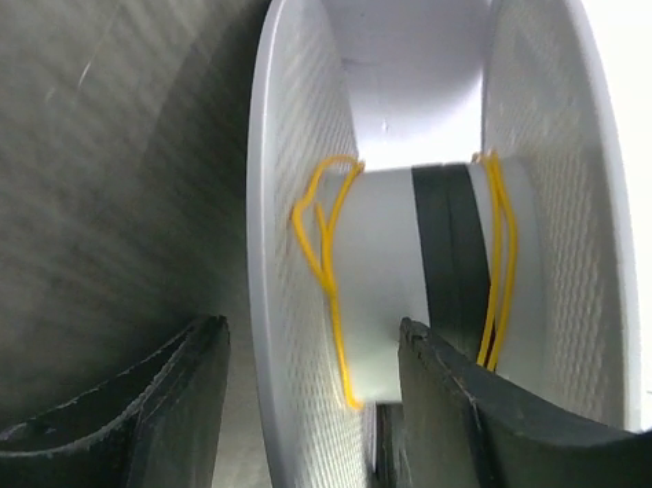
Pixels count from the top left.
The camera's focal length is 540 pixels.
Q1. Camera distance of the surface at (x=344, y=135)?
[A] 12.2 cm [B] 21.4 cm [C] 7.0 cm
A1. [B]

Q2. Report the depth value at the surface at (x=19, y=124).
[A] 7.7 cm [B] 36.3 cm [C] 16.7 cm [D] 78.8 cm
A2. [A]

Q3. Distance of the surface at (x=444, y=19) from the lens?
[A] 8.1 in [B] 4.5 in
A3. [A]

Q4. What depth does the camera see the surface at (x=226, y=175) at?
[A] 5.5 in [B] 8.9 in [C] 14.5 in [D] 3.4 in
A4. [A]

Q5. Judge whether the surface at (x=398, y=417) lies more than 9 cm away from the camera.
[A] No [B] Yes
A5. [B]

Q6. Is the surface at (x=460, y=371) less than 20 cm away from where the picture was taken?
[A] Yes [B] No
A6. [A]

